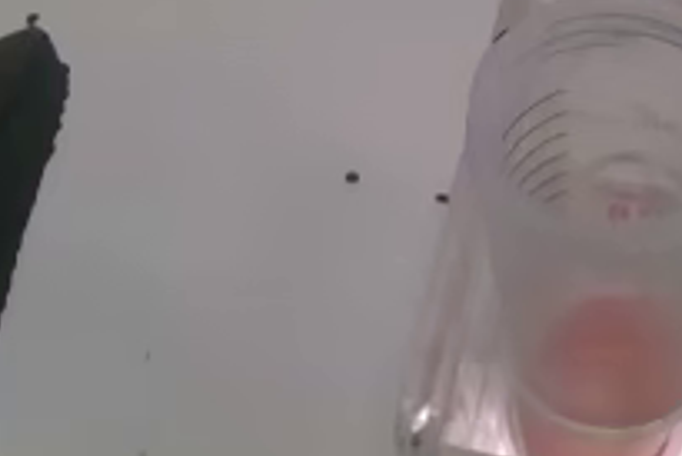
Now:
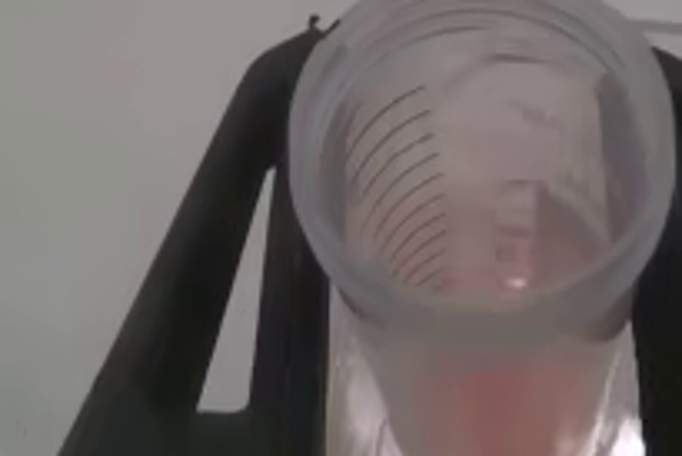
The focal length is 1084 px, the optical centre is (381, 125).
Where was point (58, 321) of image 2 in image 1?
[180, 256]
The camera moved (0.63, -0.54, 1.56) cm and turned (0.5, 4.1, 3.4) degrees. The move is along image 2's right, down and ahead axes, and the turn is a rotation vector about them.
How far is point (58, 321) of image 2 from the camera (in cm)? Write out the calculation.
Same point in image 1: (180, 256)
Lens distortion: small
Without the rotation = (180, 256) rotated by (-0.5, -4.1, -3.4) degrees = (107, 282)
Shift in x = 107 - 58 = 49 px
Pixels from centre = 107 - 381 = -274 px
Depth = (focal length · move right - pixels from centre · move ahead) / shift = (1084 · 0.63 - (-274) · 1.56) / 49 = (682.92 - (-427.44)) / 49 = 1110.36 / 49 = 22.7 cm
